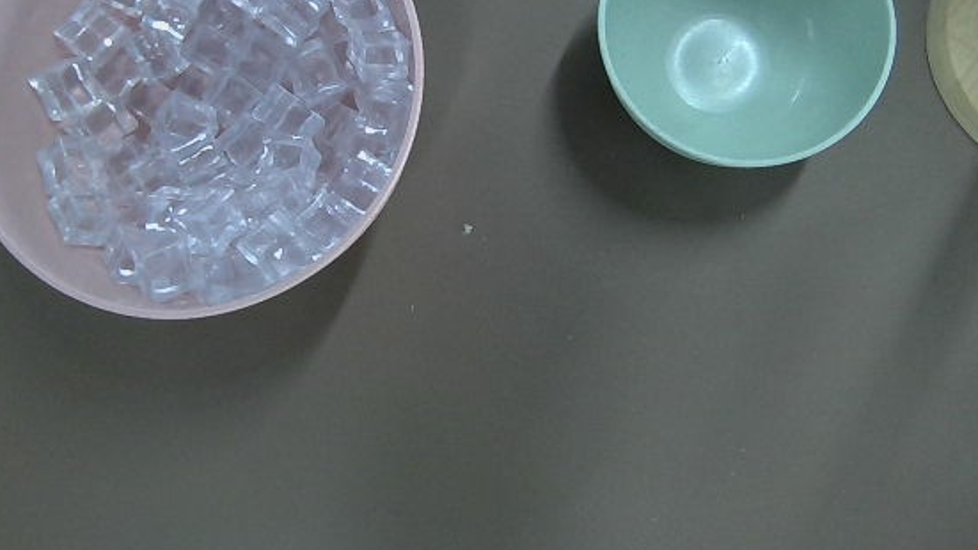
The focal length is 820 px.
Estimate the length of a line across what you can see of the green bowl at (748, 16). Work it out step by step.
Actual span ≈ 13.3 cm
Opposite edges: (599, 26), (895, 26)
Apparent span = 895 - 599 = 296 px
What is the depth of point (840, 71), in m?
0.388
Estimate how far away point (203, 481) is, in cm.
40.6
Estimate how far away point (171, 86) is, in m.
0.394
